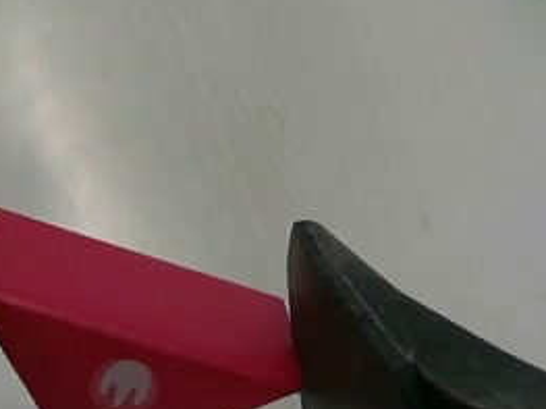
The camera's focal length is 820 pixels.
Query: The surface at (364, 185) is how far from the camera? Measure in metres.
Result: 0.377 metres
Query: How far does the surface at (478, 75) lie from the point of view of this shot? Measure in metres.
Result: 0.406 metres
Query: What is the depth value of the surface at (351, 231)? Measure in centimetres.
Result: 37.0 centimetres
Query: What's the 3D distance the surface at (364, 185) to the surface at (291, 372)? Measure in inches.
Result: 9.6 inches
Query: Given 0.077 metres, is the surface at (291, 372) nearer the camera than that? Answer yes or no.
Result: no
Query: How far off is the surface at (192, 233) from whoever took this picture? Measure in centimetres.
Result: 35.3 centimetres
